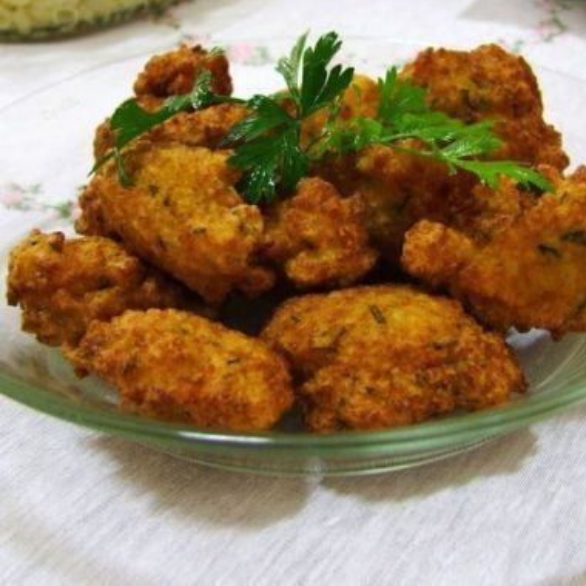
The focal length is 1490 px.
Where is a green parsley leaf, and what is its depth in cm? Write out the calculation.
Pixel: (424, 130)
Opposite edges: (332, 121), (551, 185)
Span in the image = √((551 − 332)² + (185 − 121)²) = 228 px
Physical span ≈ 6.4 cm
Distance = focal length × physical span / span in the image = 1490 × 6.4 / 228 = 41.8 cm
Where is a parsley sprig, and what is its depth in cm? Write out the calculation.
Pixel: (340, 134)
Opposite edges: (114, 113), (549, 184)
Span in the image = √((549 − 114)² + (184 − 113)²) = 441 px
Physical span ≈ 12.4 cm
Distance = focal length × physical span / span in the image = 1490 × 12.4 / 441 = 41.9 cm
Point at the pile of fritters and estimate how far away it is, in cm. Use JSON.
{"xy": [332, 262], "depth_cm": 40.1}
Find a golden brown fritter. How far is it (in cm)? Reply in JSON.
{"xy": [554, 258], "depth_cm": 39.3}
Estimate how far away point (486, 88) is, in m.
0.454
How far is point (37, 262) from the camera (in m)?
0.404
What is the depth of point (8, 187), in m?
0.482
